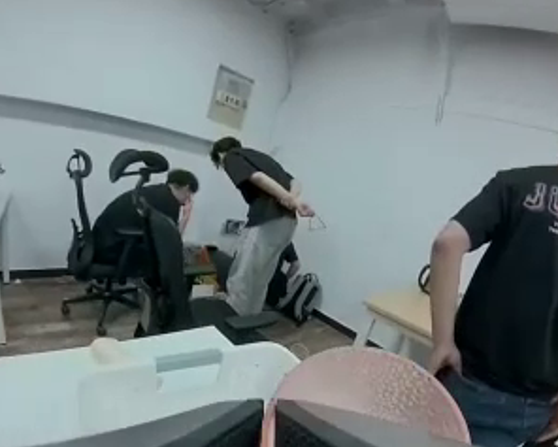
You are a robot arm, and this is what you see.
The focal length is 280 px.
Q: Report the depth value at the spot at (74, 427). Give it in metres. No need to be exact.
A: That's 0.3 metres.
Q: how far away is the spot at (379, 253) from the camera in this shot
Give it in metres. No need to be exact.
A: Depth: 2.5 metres.
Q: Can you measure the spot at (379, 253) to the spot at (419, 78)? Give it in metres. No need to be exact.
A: Approximately 1.6 metres.
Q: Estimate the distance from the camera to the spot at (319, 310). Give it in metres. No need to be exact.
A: The camera is 2.9 metres from the spot at (319, 310).
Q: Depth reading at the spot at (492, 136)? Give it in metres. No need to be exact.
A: 1.9 metres or so.
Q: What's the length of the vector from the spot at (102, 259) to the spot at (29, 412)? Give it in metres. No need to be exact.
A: My estimate is 1.6 metres.
